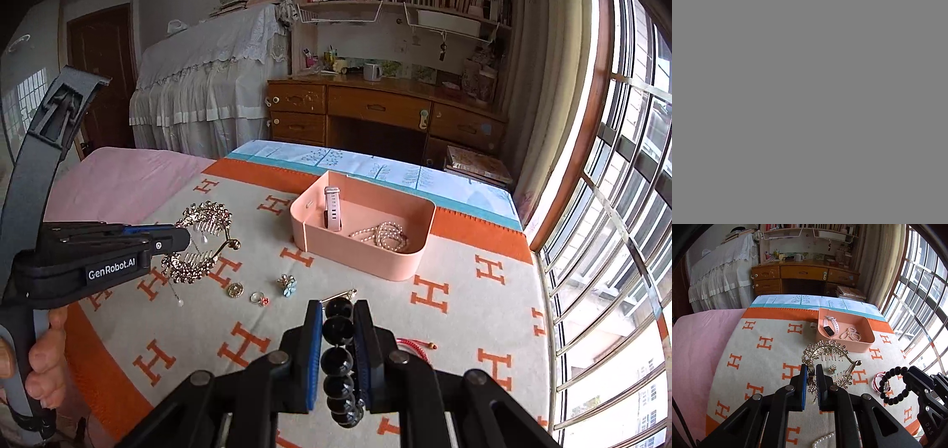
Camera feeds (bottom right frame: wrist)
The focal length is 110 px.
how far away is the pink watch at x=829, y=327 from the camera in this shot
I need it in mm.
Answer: 344 millimeters
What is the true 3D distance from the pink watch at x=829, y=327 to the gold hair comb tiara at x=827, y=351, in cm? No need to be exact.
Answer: 22 centimeters
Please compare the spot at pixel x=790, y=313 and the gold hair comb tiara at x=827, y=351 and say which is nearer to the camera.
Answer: the gold hair comb tiara at x=827, y=351
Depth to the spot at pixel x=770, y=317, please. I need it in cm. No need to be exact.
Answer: 37 centimeters
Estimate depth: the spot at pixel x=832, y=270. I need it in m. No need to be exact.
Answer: 0.88 meters
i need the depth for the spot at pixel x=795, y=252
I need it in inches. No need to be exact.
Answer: 44 inches
